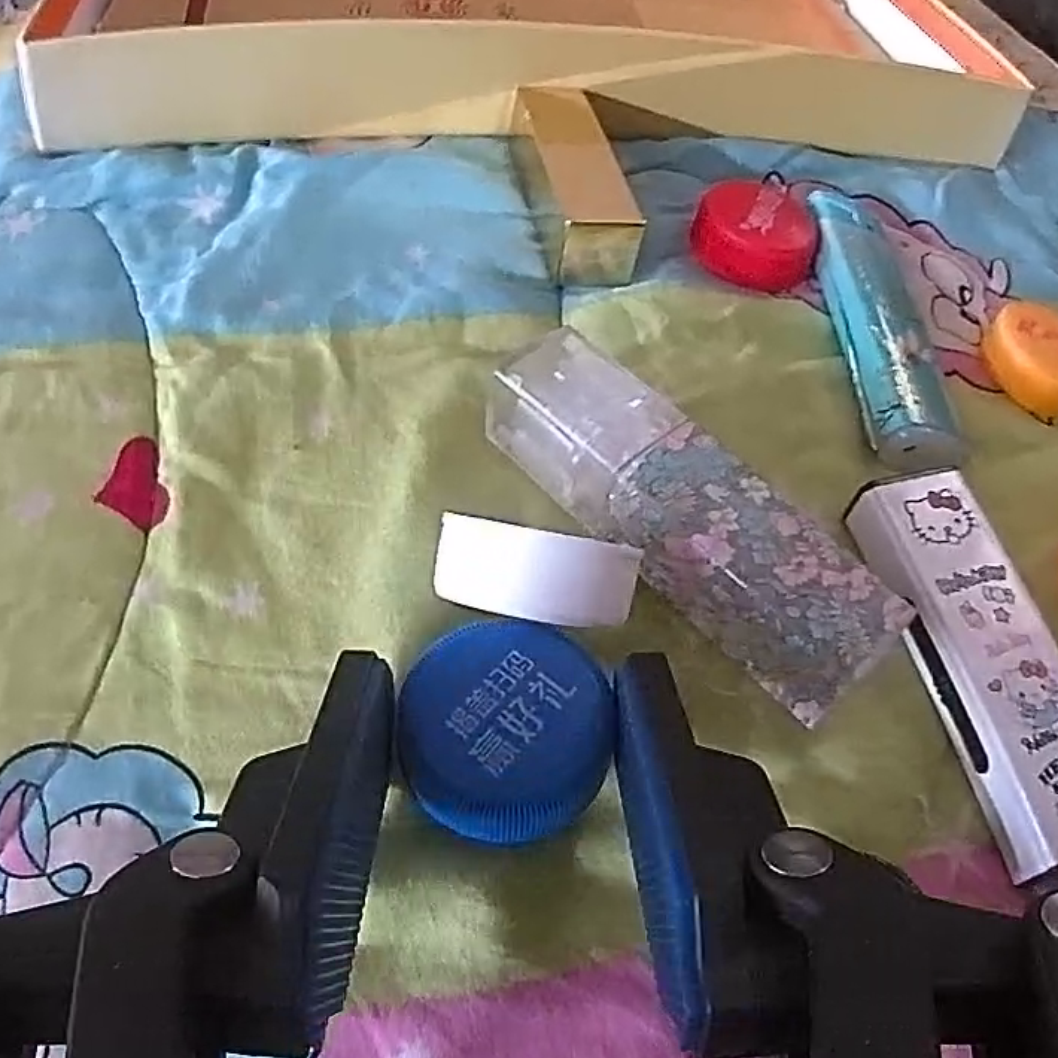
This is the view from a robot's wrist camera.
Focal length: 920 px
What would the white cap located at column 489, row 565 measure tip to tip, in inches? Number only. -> 1.1
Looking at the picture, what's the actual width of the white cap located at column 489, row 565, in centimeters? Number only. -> 1.3
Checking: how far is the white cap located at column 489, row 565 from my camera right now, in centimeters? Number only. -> 12.9
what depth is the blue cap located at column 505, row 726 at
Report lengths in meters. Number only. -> 0.114
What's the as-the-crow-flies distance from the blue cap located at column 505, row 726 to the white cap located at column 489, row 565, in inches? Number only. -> 1.0
